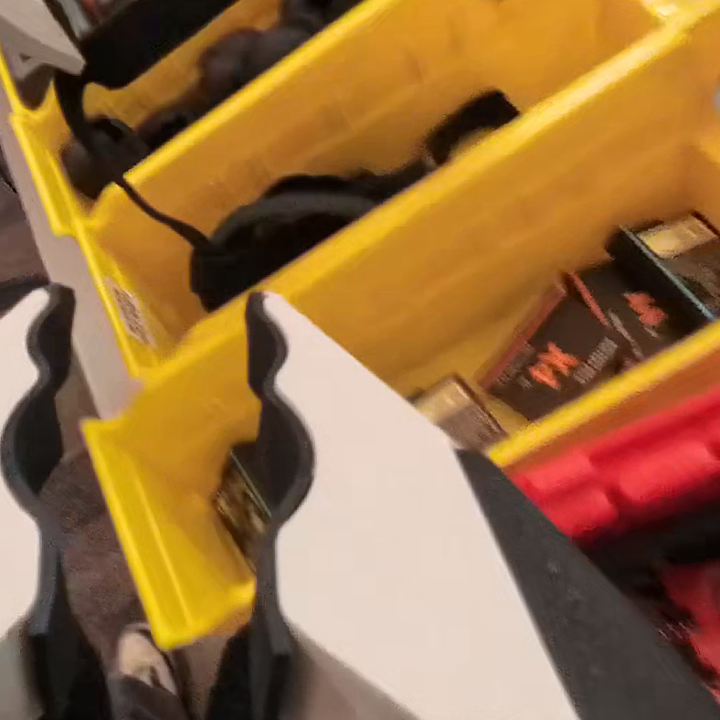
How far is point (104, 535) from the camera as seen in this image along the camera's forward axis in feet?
4.125

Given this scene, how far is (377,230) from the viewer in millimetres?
311

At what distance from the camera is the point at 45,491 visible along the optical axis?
132.4 cm

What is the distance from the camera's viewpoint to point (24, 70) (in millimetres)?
413

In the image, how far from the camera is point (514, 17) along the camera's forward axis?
401 mm

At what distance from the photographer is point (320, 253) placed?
1.033 ft

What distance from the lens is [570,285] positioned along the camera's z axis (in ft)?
1.263

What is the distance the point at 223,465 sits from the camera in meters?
0.367

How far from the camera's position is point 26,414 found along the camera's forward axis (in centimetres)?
9.2

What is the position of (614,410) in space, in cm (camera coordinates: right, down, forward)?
(7.8, 1.7, 27.2)

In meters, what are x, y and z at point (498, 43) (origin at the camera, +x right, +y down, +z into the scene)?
(0.063, -0.159, 0.408)
